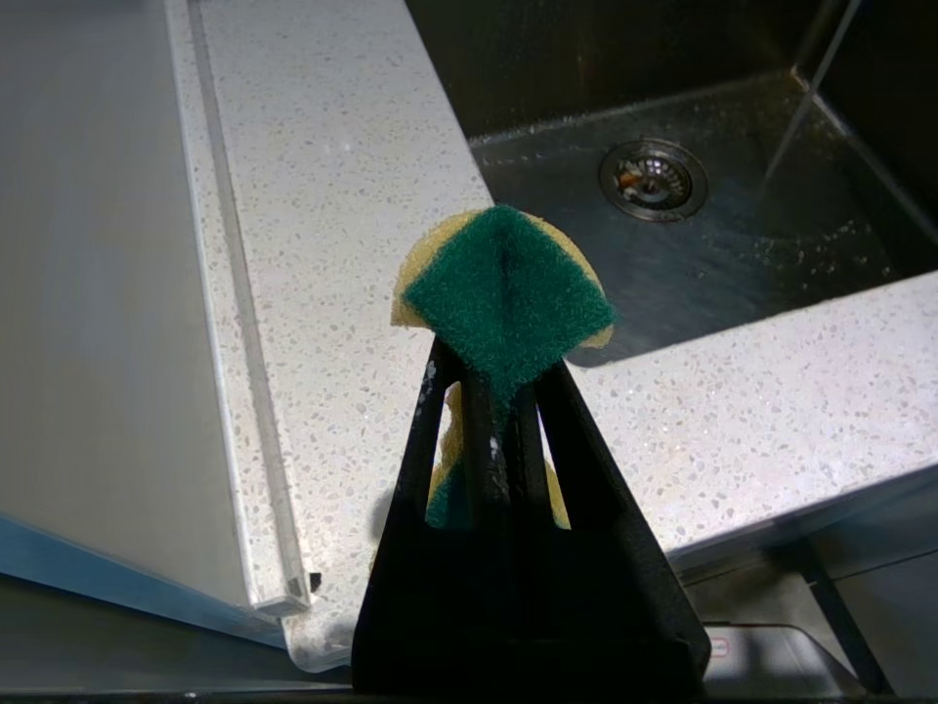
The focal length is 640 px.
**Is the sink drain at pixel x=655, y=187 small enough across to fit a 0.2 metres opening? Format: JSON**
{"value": true}

